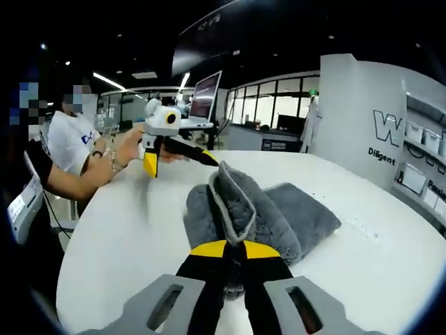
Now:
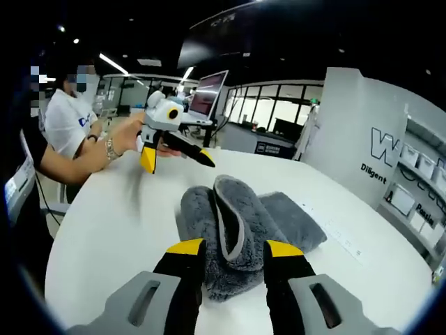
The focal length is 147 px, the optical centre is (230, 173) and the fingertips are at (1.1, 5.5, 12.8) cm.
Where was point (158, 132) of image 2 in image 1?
[159, 138]
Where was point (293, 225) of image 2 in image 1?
[304, 214]
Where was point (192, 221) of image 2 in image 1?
[197, 219]
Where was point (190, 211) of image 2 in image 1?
[195, 210]
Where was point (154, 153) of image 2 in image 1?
[155, 157]
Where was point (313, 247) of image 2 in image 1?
[328, 234]
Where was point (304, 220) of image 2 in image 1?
[316, 208]
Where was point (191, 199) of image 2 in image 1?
[195, 198]
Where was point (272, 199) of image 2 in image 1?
[279, 190]
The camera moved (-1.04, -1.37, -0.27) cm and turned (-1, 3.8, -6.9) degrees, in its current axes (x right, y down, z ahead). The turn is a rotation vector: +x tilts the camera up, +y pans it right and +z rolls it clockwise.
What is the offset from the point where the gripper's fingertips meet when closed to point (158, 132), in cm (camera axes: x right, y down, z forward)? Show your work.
Same point in image 1: (159, 138)
Lens distortion: too large to triangulate
Depth by eye ≈ 27.9 cm
Right of the camera ≈ -15.4 cm
Down from the camera ≈ -8.9 cm
From the fingertips = (right, down, depth) − fingertips = (-15.4, -8.9, 27.9) − (1.1, 5.5, 12.8) = (-16.5, -14.4, 15.1) cm
Would closing now pinch that exact spot? no
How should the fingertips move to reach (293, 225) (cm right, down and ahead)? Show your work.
Same point in image 1: (304, 214)
Lens distortion: too large to triangulate
Depth by eye ≈ 24.9 cm
Right of the camera ≈ 11.9 cm
Down from the camera ≈ 9.8 cm
From the fingertips = (right, down, depth) − fingertips = (11.9, 9.8, 24.9) − (1.1, 5.5, 12.8) = (10.8, 4.3, 12.1) cm
Would closing now pinch that exact spot? no
